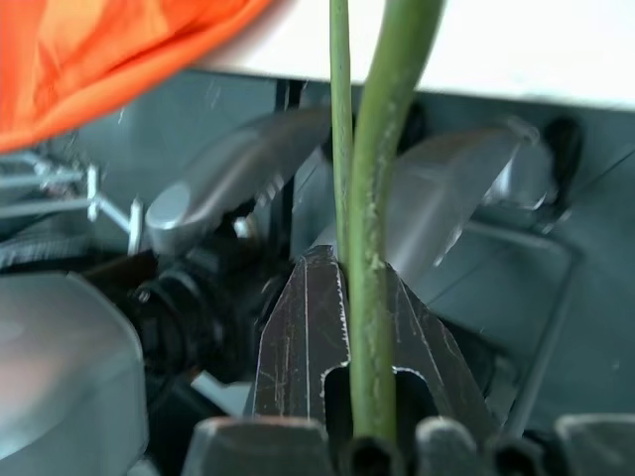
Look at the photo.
In this photo, does pixel (500, 170) lie less than 40 in from the point the shot was taken from? True or false?
Answer: True.
pixel (325, 347) further than 1.8 in from cam
True or false?
Answer: True.
In terms of depth, which comes first from the camera: pixel (622, 144) or pixel (385, 318)? Reply in plain English.
Answer: pixel (385, 318)
What is the distance between the camera and pixel (369, 141)? Reply in plain English.
Answer: It's 2.4 in away.
Measure pixel (500, 170) to pixel (276, 315), straight line. Reply in plain English.
Answer: About 15.3 in, straight-line.
Need depth of pixel (276, 315) from the camera. Reply in plain English.
Answer: Around 2.8 in.
For this image, determine the depth of pixel (286, 386). Reply in plain English.
Answer: Depth: 2.3 in.
Give an estimate of the distance between pixel (286, 386) and pixel (622, 144). Reply in plain English.
Answer: They're about 30.7 in apart.
